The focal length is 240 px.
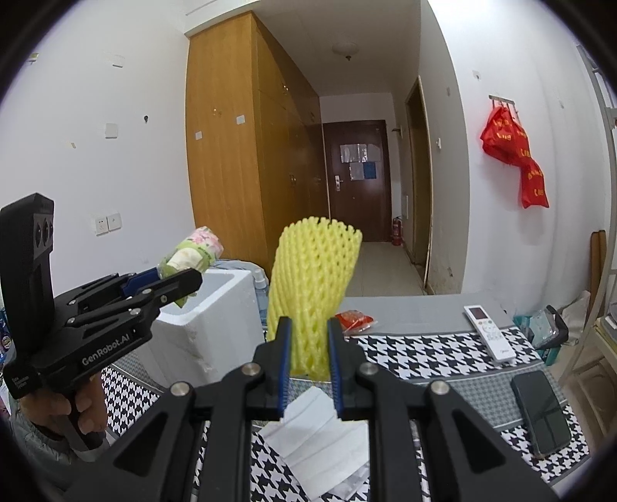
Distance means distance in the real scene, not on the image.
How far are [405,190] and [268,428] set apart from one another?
10.992ft

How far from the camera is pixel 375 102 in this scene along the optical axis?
3098mm

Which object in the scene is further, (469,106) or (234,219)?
(234,219)

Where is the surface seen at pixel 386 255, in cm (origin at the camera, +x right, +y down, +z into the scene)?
(107.2, -9.7, 317.4)

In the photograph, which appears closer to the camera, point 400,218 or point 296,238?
point 296,238

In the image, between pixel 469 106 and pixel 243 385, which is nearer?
pixel 243 385

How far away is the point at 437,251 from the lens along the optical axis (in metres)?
1.76

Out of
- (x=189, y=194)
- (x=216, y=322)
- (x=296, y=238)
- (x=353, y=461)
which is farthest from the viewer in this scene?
(x=189, y=194)

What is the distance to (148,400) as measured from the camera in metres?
0.28

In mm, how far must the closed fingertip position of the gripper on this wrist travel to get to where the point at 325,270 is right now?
35

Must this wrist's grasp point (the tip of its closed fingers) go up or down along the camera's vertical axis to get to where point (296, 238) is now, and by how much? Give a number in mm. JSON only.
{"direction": "up", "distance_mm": 53}

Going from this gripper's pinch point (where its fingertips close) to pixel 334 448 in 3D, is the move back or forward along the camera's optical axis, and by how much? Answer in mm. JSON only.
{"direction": "forward", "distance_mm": 90}

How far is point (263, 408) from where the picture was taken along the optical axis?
63 mm

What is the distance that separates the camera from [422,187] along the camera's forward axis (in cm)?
240.1

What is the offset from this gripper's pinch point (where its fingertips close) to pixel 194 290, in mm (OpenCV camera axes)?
(-89, -15, 37)

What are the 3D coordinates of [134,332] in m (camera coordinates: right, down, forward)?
(-0.098, 0.039, 0.102)

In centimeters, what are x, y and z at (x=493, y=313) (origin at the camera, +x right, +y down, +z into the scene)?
(43.6, 12.0, 42.3)

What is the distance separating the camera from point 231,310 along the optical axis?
0.32 m

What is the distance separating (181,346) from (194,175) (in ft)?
5.32

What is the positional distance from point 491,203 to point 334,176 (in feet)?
9.65

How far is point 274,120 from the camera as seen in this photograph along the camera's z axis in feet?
5.27

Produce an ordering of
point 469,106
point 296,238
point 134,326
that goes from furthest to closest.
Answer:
1. point 469,106
2. point 296,238
3. point 134,326

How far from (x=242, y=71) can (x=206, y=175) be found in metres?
0.80

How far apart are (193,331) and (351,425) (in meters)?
0.23

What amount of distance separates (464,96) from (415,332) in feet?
4.33

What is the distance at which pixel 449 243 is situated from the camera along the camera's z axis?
57.74 inches

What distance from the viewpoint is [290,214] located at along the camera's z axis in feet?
6.70
